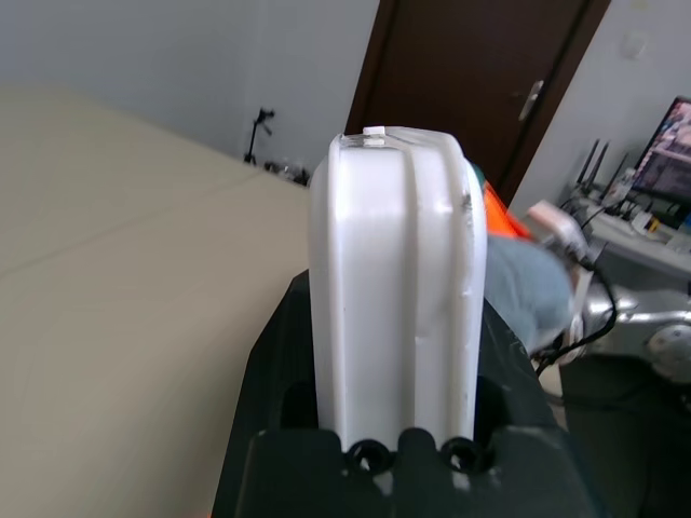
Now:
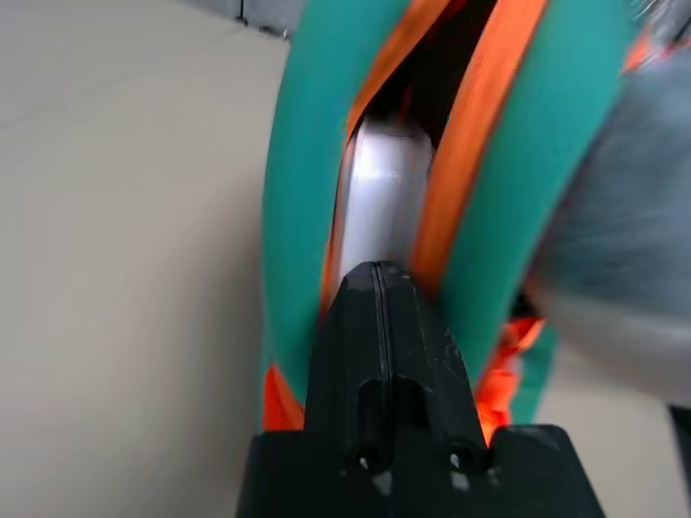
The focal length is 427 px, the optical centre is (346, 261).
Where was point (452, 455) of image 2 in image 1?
on the gripper
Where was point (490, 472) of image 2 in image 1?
on the gripper
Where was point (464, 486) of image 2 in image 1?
on the gripper
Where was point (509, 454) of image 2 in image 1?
on the gripper
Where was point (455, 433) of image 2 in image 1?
on the gripper
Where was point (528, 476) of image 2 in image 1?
on the gripper
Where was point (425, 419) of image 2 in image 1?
on the gripper
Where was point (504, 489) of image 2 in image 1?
on the gripper
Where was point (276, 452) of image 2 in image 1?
on the gripper
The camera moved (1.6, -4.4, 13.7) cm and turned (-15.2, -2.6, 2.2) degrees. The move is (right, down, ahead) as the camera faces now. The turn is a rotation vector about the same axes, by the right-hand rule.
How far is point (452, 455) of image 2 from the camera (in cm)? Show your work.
Match in image 1: it moves with the camera, so can't triangulate
Depth by eye ≈ 6.6 cm
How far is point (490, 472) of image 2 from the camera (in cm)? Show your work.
Match in image 1: it moves with the camera, so can't triangulate
Depth by eye ≈ 6.1 cm
